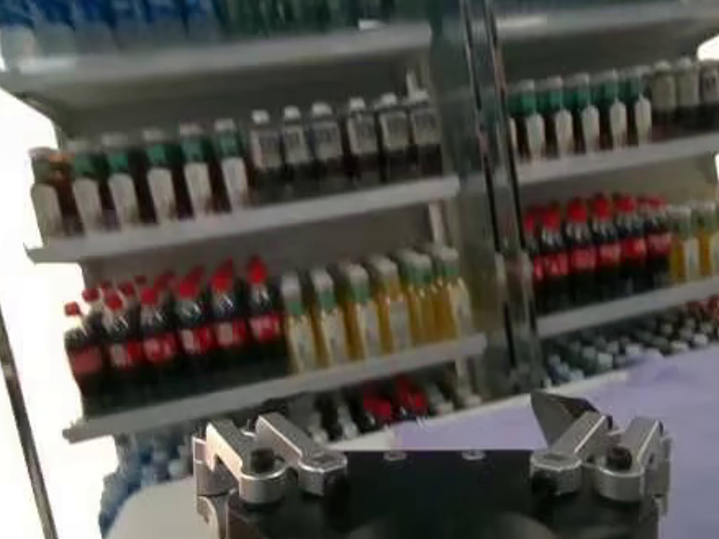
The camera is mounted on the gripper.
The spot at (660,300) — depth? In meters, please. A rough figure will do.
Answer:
I'd estimate 0.91 meters.
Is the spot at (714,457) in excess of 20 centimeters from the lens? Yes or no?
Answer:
yes
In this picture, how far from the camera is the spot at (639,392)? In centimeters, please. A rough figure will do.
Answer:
52 centimeters, roughly.
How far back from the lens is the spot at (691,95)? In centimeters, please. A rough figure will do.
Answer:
Roughly 94 centimeters.
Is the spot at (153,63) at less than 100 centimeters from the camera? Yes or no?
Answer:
yes
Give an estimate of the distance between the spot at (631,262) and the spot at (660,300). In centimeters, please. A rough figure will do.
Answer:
It comes to 8 centimeters.
